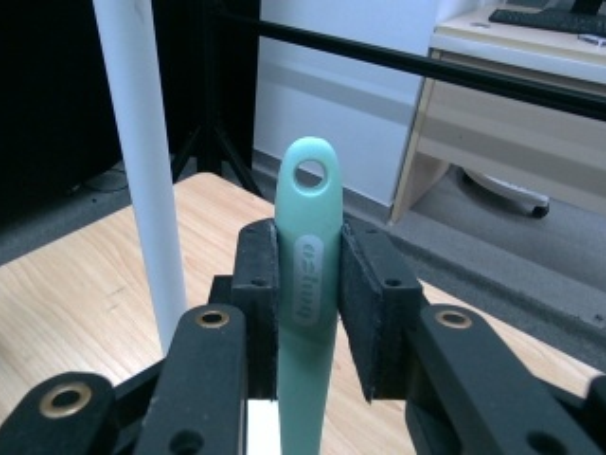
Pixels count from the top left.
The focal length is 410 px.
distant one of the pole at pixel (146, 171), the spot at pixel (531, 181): The spot at pixel (531, 181)
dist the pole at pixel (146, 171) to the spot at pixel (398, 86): 1.37 m
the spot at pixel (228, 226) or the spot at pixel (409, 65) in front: The spot at pixel (228, 226)
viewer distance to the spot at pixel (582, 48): 1.13 m
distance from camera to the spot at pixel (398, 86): 1.40 m
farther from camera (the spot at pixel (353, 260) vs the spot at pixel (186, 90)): The spot at pixel (186, 90)
